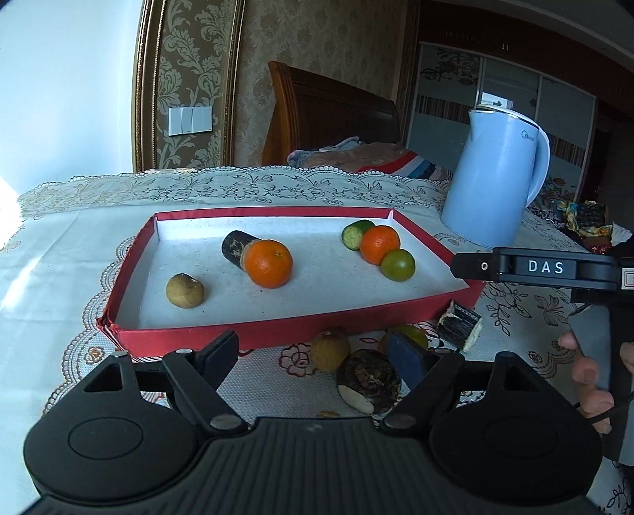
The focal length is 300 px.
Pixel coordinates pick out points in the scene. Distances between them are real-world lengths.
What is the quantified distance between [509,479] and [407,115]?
11.624 feet

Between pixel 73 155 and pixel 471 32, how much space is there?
388.0cm

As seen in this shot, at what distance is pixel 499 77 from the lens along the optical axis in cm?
241.3

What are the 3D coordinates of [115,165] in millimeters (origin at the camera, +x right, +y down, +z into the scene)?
(-578, -287, 691)

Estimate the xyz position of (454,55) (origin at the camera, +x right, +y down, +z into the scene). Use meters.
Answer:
(1.696, -2.505, 2.612)

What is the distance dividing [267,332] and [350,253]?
173 mm

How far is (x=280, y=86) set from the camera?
1082 mm

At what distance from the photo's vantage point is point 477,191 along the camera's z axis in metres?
0.417

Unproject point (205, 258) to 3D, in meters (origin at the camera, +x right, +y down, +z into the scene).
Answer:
(-0.113, -0.006, 0.297)

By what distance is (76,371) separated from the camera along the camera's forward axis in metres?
0.150

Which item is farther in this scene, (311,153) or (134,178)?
(311,153)

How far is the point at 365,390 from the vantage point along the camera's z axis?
0.532 feet

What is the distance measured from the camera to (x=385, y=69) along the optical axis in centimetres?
211.1

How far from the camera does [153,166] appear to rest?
77.2 cm

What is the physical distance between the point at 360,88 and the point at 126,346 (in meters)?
2.201

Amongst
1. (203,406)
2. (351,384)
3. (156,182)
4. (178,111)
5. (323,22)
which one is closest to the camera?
(203,406)

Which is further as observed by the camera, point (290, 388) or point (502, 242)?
point (502, 242)

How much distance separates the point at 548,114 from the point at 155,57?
11.783 feet

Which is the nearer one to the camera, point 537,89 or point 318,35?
point 318,35

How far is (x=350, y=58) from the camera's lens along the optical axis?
5.195 feet

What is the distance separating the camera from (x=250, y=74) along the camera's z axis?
100.4 cm

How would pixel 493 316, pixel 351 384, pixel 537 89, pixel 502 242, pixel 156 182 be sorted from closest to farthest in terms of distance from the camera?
pixel 351 384, pixel 493 316, pixel 502 242, pixel 156 182, pixel 537 89

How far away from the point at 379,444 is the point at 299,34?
157.8 cm
